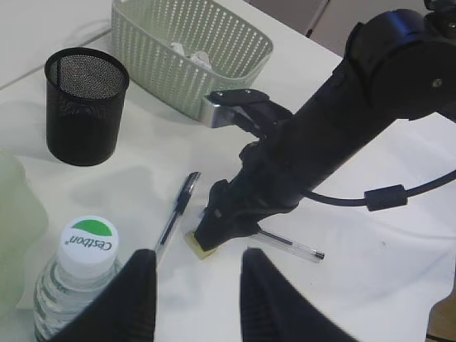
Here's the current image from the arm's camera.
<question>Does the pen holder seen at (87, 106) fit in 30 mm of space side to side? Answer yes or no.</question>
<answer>no</answer>
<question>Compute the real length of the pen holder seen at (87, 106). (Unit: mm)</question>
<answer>130</answer>
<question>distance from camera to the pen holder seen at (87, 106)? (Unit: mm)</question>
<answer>401</answer>
